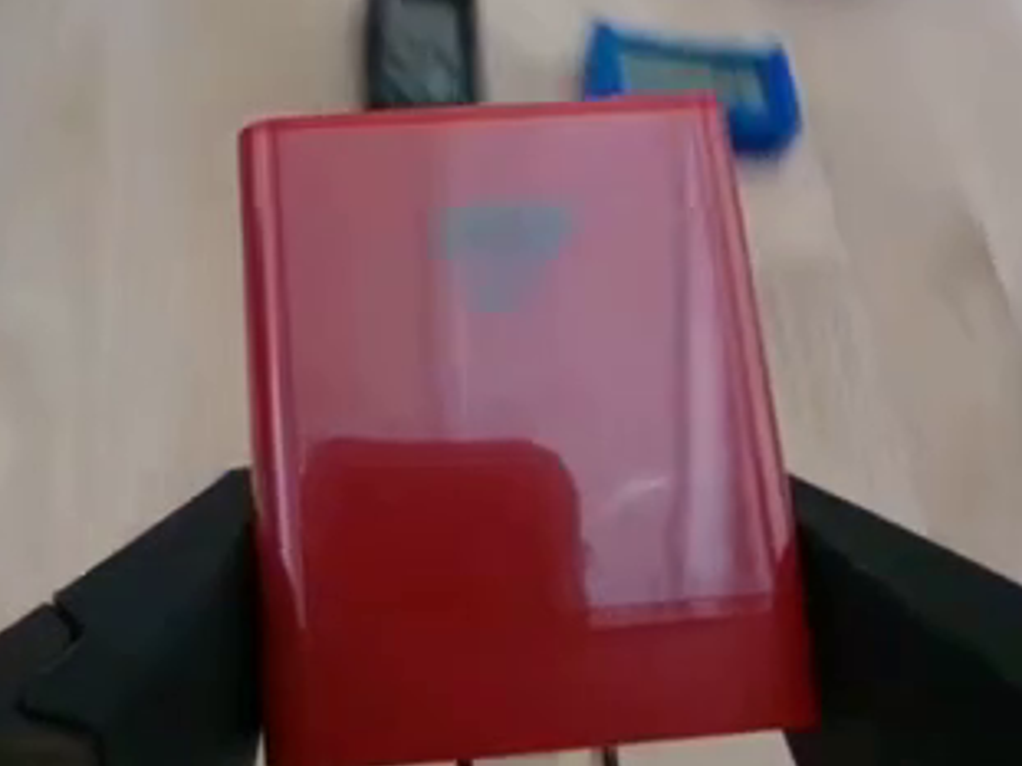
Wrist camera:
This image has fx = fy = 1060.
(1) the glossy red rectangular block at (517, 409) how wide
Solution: 42 mm
